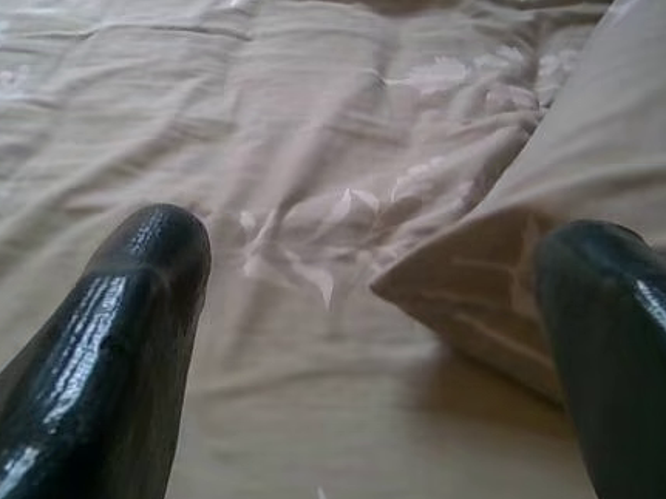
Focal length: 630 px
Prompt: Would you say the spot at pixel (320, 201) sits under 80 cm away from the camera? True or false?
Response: True.

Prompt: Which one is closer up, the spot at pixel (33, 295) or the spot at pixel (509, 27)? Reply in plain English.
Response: The spot at pixel (33, 295) is in front.

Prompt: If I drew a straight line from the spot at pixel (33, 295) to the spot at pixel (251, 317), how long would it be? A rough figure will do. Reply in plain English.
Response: About 13 cm, straight-line.

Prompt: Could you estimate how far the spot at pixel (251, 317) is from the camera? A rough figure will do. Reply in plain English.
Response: 37 cm, roughly.

